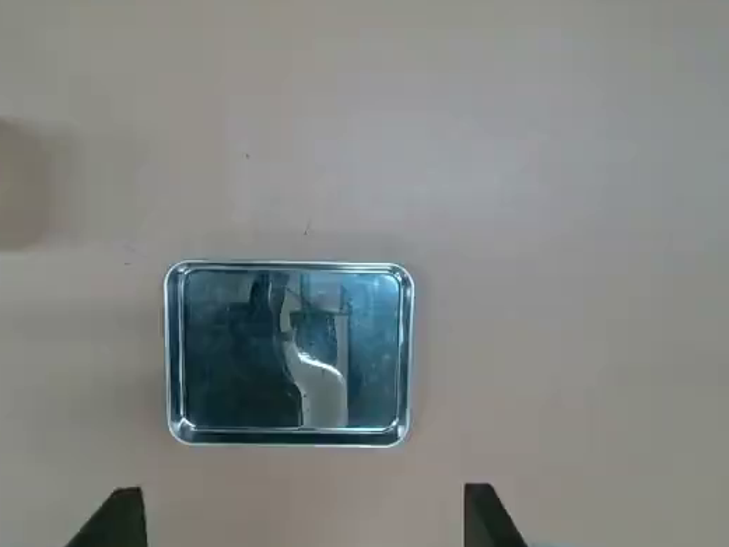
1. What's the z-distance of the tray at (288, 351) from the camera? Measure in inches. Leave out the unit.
23.1
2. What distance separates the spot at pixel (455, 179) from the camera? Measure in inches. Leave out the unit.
23.2
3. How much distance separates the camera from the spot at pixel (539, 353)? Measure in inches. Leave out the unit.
24.0
